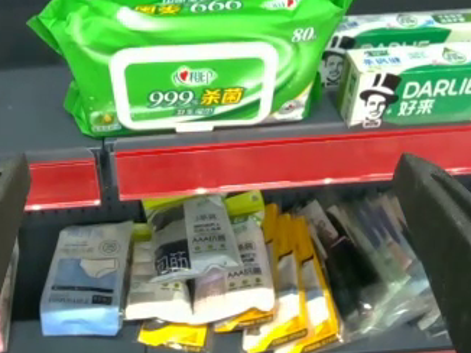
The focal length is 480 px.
[request] If a flashlight at the tall pale blue wipes pack at (x=83, y=290) were aimed straight at the green wipes pack at (x=192, y=57), which way across the photo would its beam point, right or left?
[reply] right
[request] If the photo were rotated 180 degrees, which side of the tall pale blue wipes pack at (x=83, y=290) would the green wipes pack at (x=192, y=57) be on, right or left?
[reply] left
[request] If the items were numbered upward starting from the bottom of the picture, which of the green wipes pack at (x=192, y=57) or the tall pale blue wipes pack at (x=83, y=290) gets the larger number?
[reply] the green wipes pack
